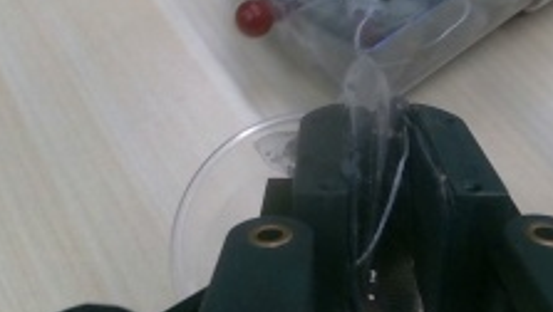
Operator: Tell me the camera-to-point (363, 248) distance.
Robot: 9 centimeters
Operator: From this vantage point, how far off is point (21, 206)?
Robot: 23 centimeters
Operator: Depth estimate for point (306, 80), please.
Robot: 26 centimeters
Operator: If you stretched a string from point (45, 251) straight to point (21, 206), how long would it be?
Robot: 2 centimeters
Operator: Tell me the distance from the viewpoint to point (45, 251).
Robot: 22 centimeters
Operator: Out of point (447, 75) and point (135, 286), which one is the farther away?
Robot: point (447, 75)
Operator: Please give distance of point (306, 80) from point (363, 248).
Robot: 18 centimeters
